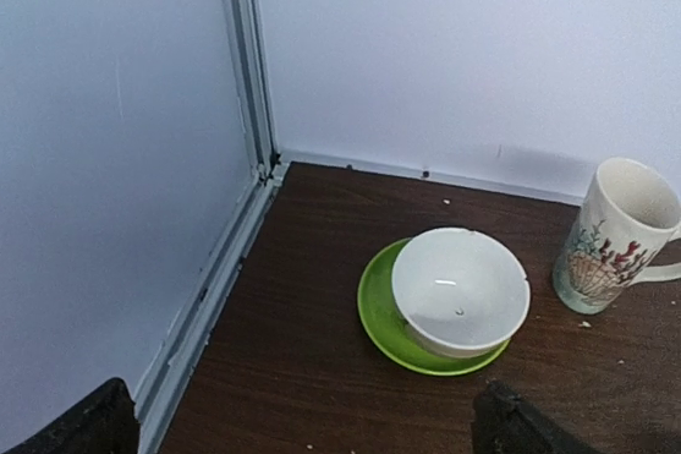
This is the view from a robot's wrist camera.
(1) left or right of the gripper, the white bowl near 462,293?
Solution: right
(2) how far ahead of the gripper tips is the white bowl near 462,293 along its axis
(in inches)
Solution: 8.7 inches
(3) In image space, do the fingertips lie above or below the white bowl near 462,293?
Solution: below
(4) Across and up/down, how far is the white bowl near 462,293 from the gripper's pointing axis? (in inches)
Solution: 5.7 inches to the right, 5.5 inches down
